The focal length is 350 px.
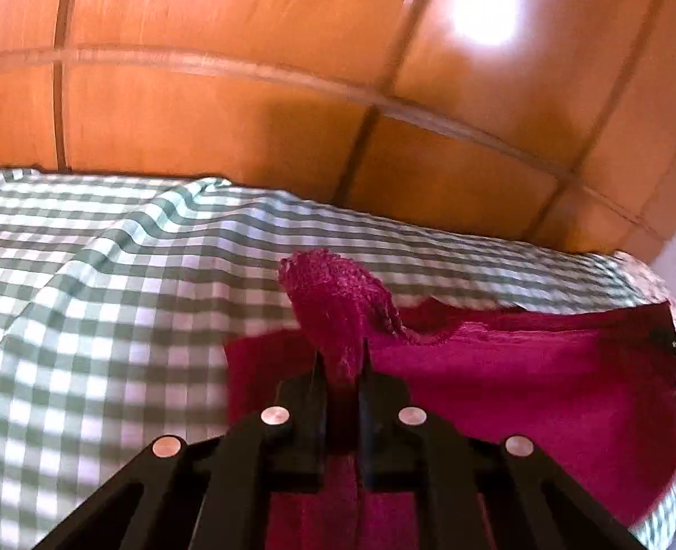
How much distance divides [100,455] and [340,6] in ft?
1.487

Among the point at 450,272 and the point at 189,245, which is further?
the point at 450,272

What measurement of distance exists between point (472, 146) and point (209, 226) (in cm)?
37.5

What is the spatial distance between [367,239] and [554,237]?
0.493 m

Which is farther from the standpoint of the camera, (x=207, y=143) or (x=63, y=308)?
(x=207, y=143)

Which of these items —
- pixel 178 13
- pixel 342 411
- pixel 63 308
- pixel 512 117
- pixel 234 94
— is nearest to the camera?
pixel 342 411

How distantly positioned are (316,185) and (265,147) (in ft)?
0.295

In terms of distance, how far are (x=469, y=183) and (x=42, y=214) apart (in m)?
0.579

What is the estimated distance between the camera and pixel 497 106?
416 mm

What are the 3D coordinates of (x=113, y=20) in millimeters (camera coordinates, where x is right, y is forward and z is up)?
(-248, 249, 279)

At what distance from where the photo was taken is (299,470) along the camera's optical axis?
0.216ft

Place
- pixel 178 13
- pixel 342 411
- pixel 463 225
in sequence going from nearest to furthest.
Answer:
pixel 342 411 → pixel 178 13 → pixel 463 225

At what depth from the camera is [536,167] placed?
505 mm

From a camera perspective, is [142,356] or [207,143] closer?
[142,356]

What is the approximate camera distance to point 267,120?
0.388 meters

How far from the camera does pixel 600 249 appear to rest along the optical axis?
72.7cm

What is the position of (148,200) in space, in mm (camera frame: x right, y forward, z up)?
(-190, 310, 74)

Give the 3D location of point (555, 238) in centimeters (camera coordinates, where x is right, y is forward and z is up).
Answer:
(47.0, 65.2, 7.7)

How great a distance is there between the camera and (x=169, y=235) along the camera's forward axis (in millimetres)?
304

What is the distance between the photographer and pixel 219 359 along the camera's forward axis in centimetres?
23.6

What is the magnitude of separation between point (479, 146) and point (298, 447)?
0.500 metres

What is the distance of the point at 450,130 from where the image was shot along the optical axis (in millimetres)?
437

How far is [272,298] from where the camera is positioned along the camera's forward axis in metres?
0.295
